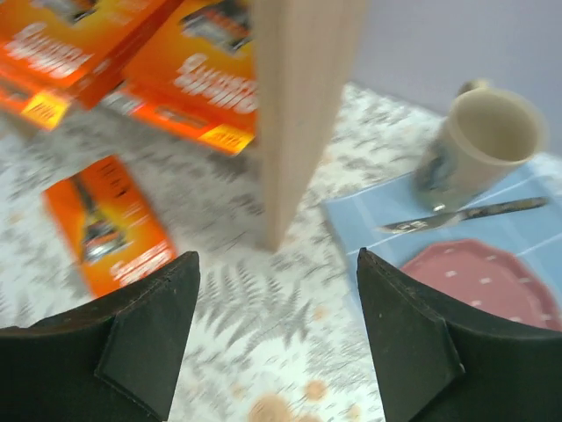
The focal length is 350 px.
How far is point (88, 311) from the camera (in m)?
0.082
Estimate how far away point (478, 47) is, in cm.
42.2
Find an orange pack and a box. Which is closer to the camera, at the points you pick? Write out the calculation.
Orange pack: pixel (118, 241), depth: about 40.1 cm
Box: pixel (68, 48), depth: about 23.5 cm
Depths: 23.5 < 40.1
Answer: box
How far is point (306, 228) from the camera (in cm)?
44.1
